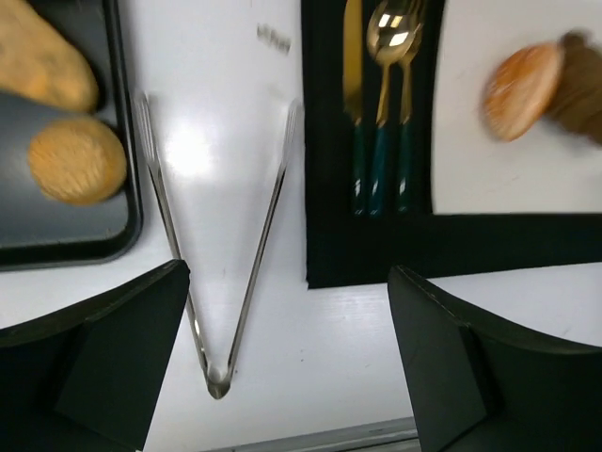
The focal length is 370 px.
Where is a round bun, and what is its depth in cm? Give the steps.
Location: (77, 160)
Edges: (67, 119), (86, 204)
Size in the image = √((86 - 67)² + (204 - 119)²) = 87 px
Physical size ≈ 6.2 cm
Distance = focal length · physical size / size in the image = 370 · 6.2 / 87 = 26.4 cm
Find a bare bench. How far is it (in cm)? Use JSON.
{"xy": [216, 56], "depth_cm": 30.3}
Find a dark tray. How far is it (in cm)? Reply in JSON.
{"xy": [67, 231], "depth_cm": 30.5}
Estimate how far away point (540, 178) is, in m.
0.364
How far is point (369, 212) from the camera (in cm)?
33.9
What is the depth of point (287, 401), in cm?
37.4
